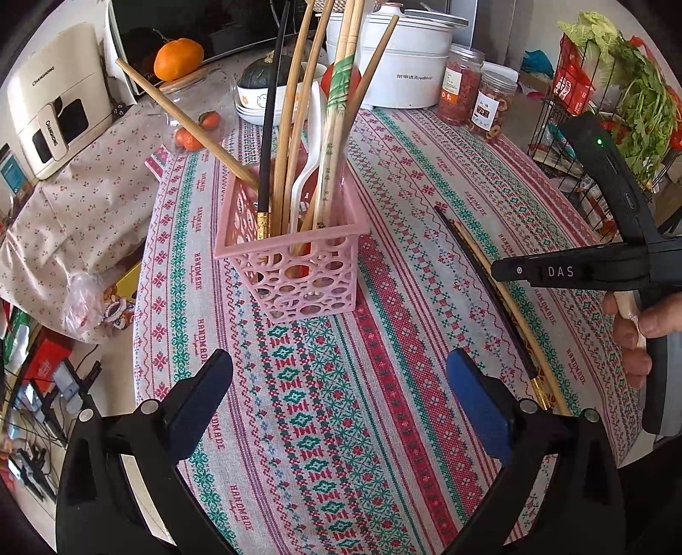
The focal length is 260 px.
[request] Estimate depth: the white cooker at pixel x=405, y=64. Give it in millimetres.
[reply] about 289 millimetres
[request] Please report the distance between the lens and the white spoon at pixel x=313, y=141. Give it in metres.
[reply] about 0.136 metres
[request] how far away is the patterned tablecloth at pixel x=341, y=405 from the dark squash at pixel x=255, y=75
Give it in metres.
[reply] about 0.423 metres
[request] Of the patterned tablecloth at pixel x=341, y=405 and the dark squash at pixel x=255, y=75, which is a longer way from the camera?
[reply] the dark squash
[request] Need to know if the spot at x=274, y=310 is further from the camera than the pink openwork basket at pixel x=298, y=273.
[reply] yes
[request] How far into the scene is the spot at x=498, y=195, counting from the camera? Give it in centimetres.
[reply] about 27.8 centimetres
